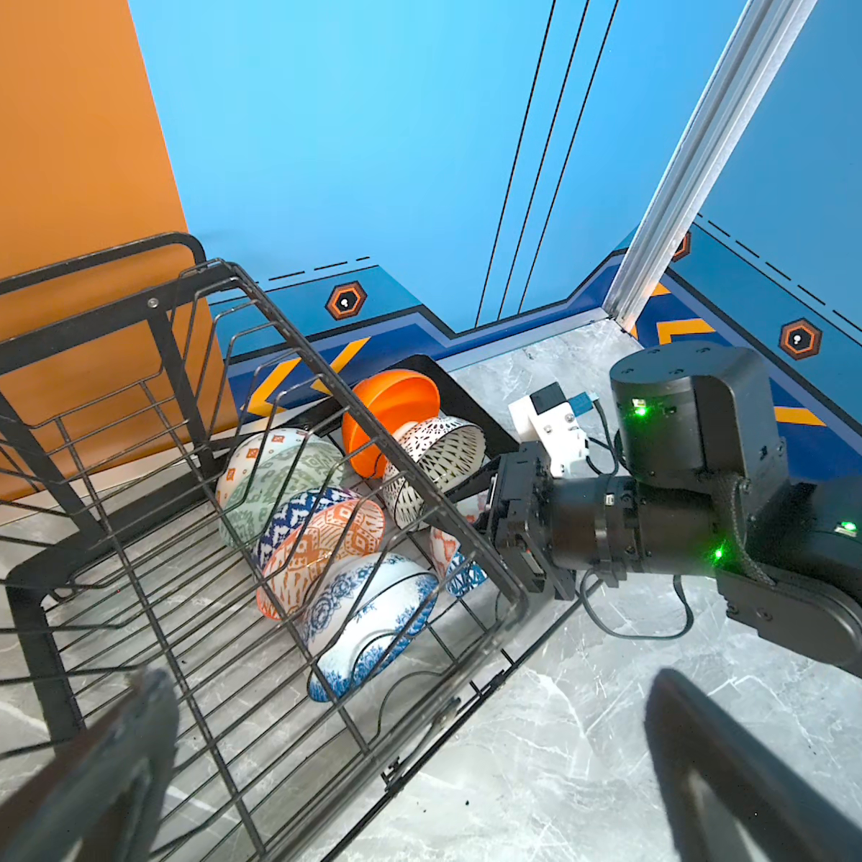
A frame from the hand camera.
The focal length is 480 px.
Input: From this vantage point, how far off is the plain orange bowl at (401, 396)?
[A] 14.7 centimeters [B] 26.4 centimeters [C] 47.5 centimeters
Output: C
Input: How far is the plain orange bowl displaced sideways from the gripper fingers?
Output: Left: 0.9 centimeters
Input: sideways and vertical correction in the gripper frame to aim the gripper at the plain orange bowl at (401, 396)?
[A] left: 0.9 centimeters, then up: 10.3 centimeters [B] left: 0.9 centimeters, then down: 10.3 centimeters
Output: B
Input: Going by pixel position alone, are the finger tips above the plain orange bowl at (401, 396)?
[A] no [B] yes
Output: A
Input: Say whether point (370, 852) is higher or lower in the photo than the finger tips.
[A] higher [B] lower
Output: B
